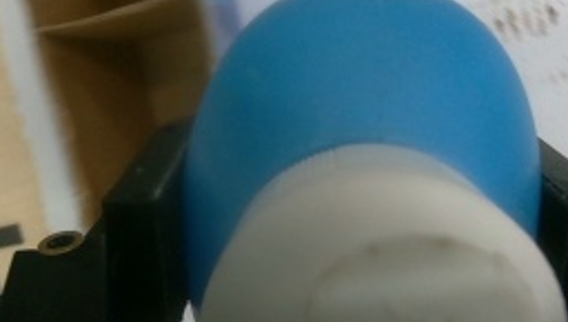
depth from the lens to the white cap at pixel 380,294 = 2.1 inches
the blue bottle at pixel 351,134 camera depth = 3.0 inches
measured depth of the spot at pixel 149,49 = 16.5 inches
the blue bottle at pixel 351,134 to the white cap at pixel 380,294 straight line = 1.1 inches
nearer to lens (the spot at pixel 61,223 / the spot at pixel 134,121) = the spot at pixel 134,121
